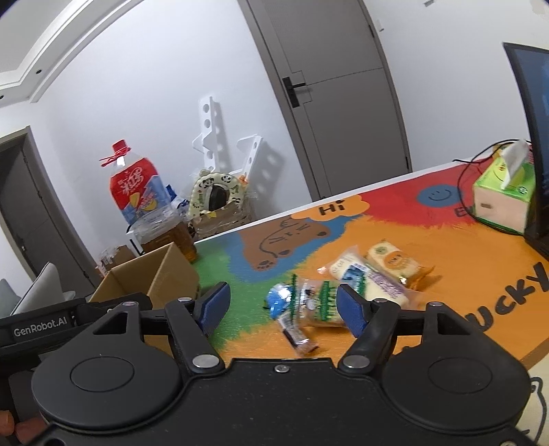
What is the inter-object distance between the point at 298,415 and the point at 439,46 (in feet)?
4.56

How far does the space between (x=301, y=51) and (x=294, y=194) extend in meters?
1.10

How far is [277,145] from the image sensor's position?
182.7cm

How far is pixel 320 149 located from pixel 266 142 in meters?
0.40

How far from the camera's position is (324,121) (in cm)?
172.9

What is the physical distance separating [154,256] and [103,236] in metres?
2.50

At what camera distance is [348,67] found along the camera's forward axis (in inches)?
60.15

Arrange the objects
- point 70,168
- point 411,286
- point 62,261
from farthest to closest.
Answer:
point 62,261, point 70,168, point 411,286

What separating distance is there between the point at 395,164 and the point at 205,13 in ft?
6.16

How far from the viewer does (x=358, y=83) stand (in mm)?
1582

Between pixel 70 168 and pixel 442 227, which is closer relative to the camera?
pixel 442 227

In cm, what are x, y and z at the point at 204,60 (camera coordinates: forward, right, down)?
(152.2, -55.8, -120.0)

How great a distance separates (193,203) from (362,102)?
55.12 inches

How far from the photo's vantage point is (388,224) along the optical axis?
0.39 m

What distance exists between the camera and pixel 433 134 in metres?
1.29

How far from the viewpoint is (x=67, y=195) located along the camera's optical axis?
2018 millimetres

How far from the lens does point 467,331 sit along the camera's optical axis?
2.52 inches

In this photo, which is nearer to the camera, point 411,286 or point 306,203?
point 411,286

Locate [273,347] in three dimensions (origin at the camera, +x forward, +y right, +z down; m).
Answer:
(0.266, -0.009, 0.136)

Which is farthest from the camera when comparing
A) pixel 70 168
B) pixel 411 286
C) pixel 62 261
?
pixel 62 261

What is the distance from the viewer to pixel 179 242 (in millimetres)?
492

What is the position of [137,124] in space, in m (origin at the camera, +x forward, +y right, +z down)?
(1.729, -1.172, -0.831)
